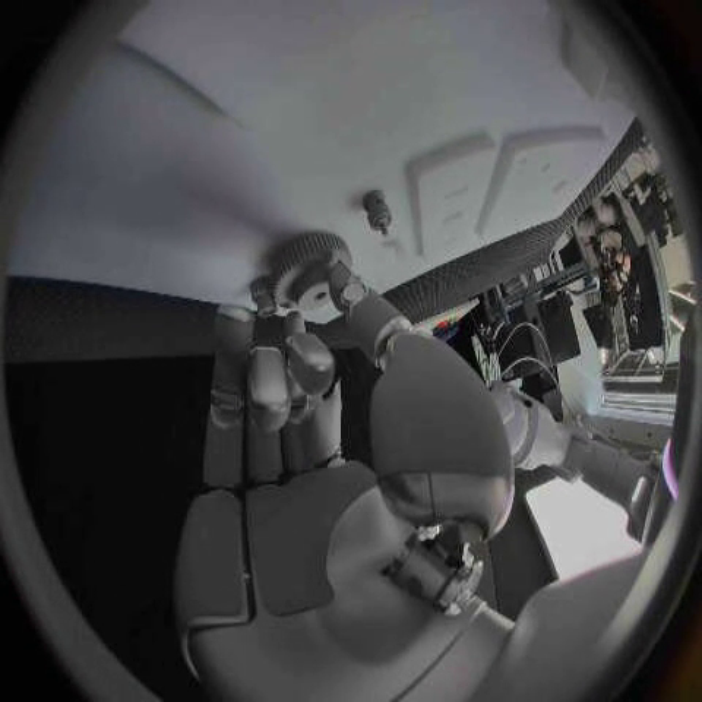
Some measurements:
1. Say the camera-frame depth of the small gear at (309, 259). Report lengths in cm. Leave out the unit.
11.1
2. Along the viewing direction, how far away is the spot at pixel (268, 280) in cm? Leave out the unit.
13.6
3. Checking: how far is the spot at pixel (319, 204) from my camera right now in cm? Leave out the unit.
9.3
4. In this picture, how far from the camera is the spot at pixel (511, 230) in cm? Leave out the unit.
16.9
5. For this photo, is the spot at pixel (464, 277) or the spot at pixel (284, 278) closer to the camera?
spot at pixel (284, 278)
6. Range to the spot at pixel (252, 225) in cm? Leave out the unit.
8.9
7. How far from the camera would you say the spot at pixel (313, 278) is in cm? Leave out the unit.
11.8
